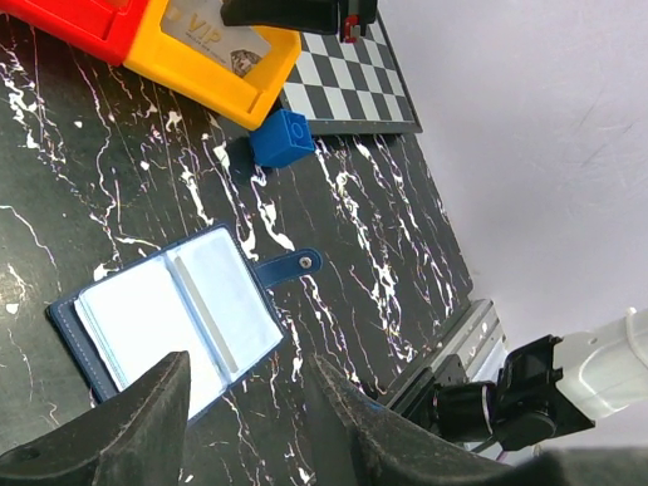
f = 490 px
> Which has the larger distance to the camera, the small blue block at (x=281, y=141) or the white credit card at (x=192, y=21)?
The farther one is the small blue block.
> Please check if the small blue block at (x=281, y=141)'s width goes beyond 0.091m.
no
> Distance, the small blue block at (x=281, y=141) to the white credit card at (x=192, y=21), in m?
Somewhere around 0.107m.
